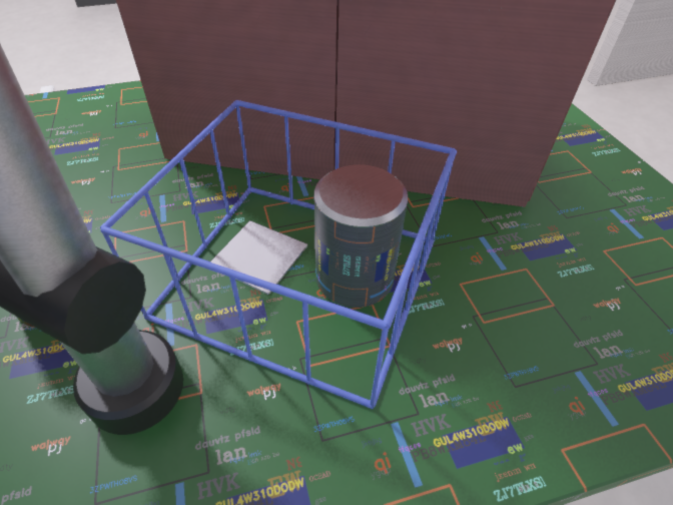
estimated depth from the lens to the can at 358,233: 34.6 centimeters.
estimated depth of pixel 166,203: 51.2 centimeters.
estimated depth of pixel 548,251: 47.3 centimeters.
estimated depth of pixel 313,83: 45.4 centimeters.
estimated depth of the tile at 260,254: 45.9 centimeters.
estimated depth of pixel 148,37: 45.1 centimeters.
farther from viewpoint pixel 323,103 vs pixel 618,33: Pixel 618,33.
